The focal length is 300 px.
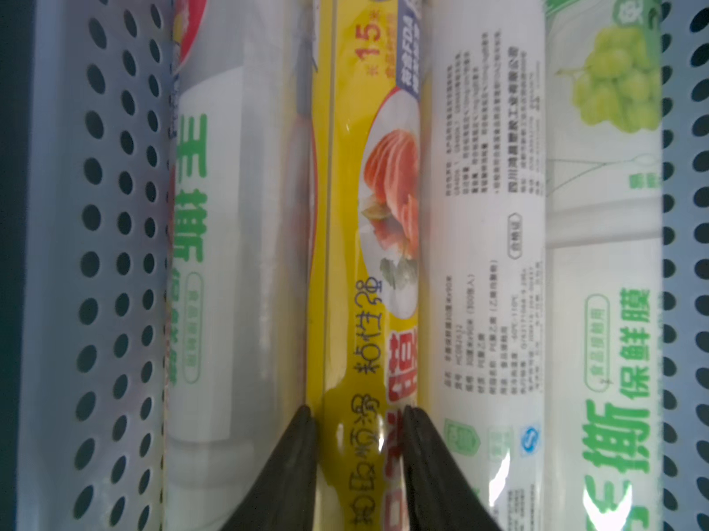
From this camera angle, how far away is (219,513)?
0.281ft

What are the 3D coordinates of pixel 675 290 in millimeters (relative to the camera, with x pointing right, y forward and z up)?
(145, 129, -11)

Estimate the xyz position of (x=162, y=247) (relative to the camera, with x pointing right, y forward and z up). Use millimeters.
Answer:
(-90, 143, 8)

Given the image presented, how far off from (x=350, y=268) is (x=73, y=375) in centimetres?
9.5

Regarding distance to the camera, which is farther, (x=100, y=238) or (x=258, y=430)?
(x=100, y=238)

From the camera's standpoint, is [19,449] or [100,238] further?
[100,238]

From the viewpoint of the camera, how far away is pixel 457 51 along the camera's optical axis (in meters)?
0.092

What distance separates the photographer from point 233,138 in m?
0.087

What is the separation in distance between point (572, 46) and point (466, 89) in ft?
0.149

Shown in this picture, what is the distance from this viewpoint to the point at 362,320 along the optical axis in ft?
0.277

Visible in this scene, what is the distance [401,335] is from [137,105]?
13.6cm

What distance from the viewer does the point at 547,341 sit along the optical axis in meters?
0.098

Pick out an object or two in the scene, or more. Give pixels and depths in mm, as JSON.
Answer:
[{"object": "basket", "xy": [118, 275], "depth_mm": 116}, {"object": "yellow roll", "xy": [357, 230], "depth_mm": 86}]

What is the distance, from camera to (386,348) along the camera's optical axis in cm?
8.5

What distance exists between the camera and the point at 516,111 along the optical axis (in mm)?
89

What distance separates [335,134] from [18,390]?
0.110 metres

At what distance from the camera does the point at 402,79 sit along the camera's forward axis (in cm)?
8.7
